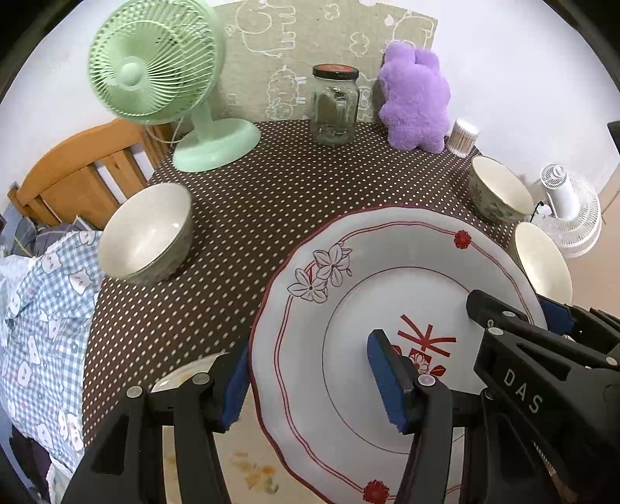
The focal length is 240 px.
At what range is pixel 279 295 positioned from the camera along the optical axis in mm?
114

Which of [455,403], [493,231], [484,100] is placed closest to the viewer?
[455,403]

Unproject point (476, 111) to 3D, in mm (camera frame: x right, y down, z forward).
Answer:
(388, -379, 370)

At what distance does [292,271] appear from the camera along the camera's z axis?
0.395 ft

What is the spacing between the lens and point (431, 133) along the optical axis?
1.101 feet

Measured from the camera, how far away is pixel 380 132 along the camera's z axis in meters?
0.412

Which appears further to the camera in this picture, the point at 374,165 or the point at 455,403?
the point at 374,165

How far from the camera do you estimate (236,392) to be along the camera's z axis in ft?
0.262

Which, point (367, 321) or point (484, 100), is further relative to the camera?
point (484, 100)

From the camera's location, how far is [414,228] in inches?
5.46

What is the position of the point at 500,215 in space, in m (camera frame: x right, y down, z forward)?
(0.263, -0.077, 0.251)

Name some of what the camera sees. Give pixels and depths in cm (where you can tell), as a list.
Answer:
- glass jar [335,105]
- wooden chair [78,171]
- large white plate [388,279]: 14.1 cm
- green fan [155,66]
- cotton swab pot [463,138]: 35.1 cm
- purple plush toy [415,97]: 29.9 cm

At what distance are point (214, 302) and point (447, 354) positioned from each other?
217mm

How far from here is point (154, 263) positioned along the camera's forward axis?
0.578 feet

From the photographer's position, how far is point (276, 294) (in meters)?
0.114

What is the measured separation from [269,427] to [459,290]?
13.7cm

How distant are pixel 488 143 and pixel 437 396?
69.0cm

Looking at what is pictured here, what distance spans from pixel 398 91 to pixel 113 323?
0.548m
